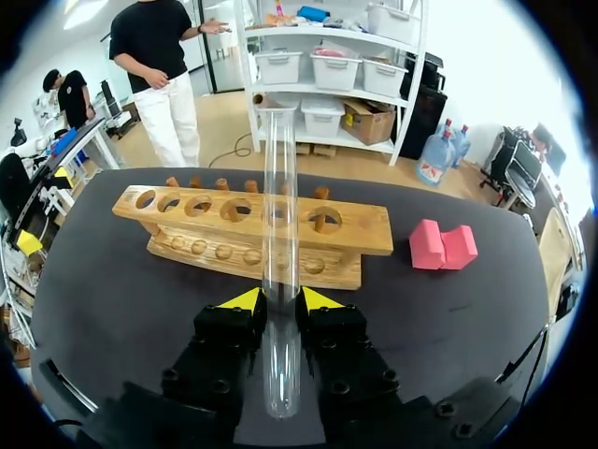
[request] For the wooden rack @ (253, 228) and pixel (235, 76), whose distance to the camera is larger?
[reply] It's pixel (235, 76).
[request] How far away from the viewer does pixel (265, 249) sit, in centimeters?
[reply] About 10.3 centimeters.
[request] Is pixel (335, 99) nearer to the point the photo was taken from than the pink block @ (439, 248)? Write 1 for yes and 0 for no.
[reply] 0
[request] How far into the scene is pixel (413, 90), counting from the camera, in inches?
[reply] 35.4 inches.
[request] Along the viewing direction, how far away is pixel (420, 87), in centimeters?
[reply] Approximately 96.2 centimeters.
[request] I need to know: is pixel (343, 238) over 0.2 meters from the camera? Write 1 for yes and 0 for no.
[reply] 0
